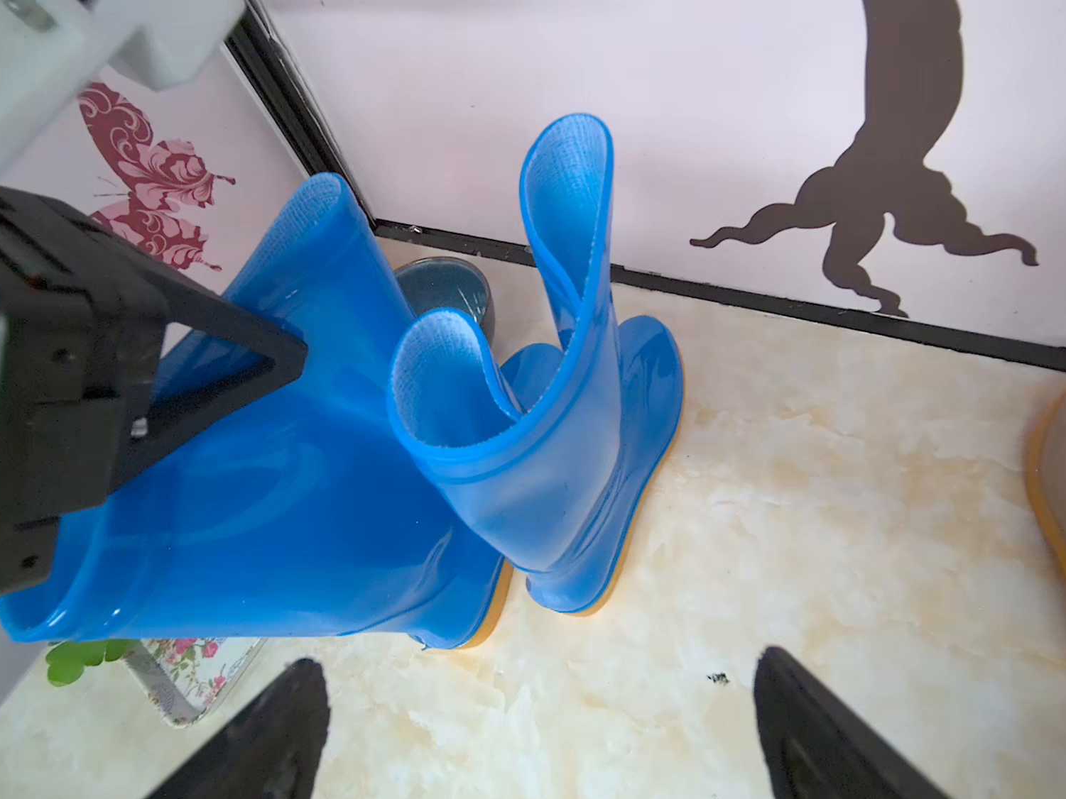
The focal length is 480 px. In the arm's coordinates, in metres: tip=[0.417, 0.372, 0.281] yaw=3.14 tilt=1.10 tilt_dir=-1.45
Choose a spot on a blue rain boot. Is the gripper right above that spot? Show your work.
Blue rain boot: at (541, 438)
Where the gripper would land: (637, 748)
Error right in the picture ~ 0.000 m
Error up in the picture ~ 0.052 m
Picture right, in the arm's axes = (cos(yaw), sin(yaw)) = (cos(3.14), sin(3.14)) = (-1.000, 0.002)
Picture up, in the arm's axes = (-sin(yaw), cos(yaw)) = (-0.002, -1.000)
Move = error right * picture right + error up * picture up = 0.000 * (-1.000, 0.002) + 0.052 * (-0.002, -1.000) = (0.000, -0.052) m
New position = tip + move = (0.417, 0.372) + (0.000, -0.052) = (0.417, 0.320) m
Length of the move = sqrt(0.000**2 + (-0.052)**2) = 0.052 m
Lined up (within 0.02 m)? 0.052 >= 0.02, so no
